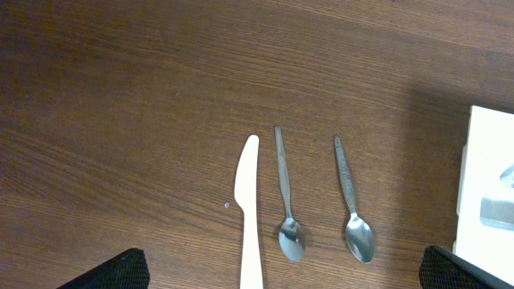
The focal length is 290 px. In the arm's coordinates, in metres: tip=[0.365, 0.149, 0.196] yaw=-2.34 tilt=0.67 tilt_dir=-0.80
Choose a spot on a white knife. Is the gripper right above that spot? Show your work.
White knife: at (244, 185)
Spot straight below the gripper: (281, 236)
Offset right in the picture ≈ -0.038 m
Offset up in the picture ≈ 0.052 m
Picture right, in the arm's axes = (cos(yaw), sin(yaw)) = (cos(-2.34), sin(-2.34)) = (-0.696, -0.718)
Picture up, in the arm's axes = (-sin(yaw), cos(yaw)) = (0.718, -0.696)
Move = offset right · picture right + offset up · picture up = -0.038 · (-0.696, -0.718) + 0.052 · (0.718, -0.696) = (0.064, -0.009) m
New position = tip + move = (0.365, 0.149) + (0.064, -0.009) = (0.429, 0.140) m
Distance to move = √(0.064² + (-0.009)²) = 0.065 m
Lined up (within 0.02 m)? 0.065 ≥ 0.02, so no
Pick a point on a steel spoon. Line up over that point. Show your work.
Steel spoon: at (360, 236)
Spot straight below the gripper: (281, 236)
Offset right in the picture ≈ 0.081 m
Offset up in the picture ≈ 0.001 m
Picture right, in the arm's axes = (cos(yaw), sin(yaw)) = (cos(-2.34), sin(-2.34)) = (-0.696, -0.718)
Picture up, in the arm's axes = (-sin(yaw), cos(yaw)) = (0.718, -0.696)
Move = offset right · picture right + offset up · picture up = 0.081 · (-0.696, -0.718) + 0.001 · (0.718, -0.696) = (-0.056, -0.059) m
New position = tip + move = (0.365, 0.149) + (-0.056, -0.059) = (0.309, 0.090) m
Distance to move = √((-0.056)² + (-0.059)²) = 0.081 m
Already lined up (within 0.02 m)? 0.081 ≥ 0.02, so no
